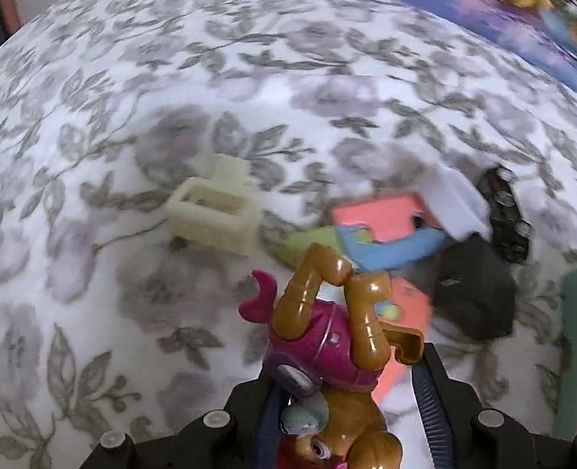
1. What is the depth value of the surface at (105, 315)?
19.4 cm
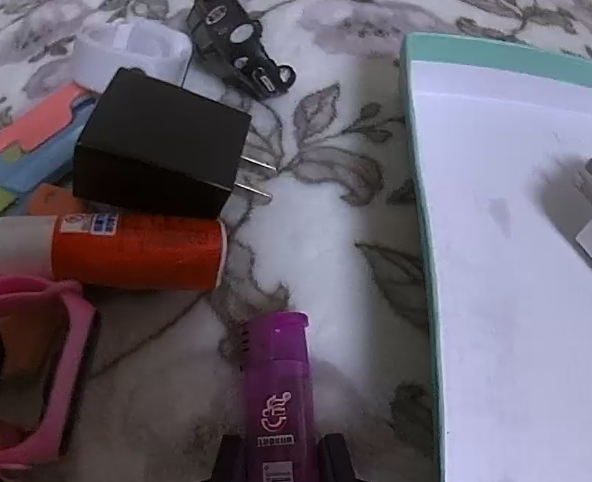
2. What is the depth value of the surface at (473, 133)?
16.5 cm
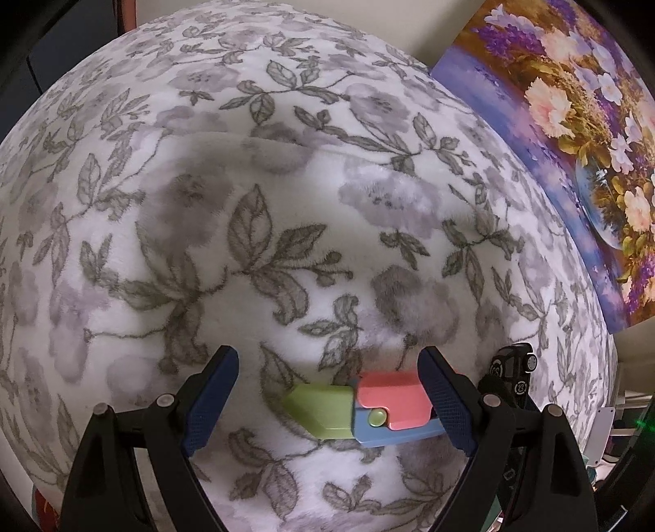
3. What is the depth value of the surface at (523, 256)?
18.3 cm
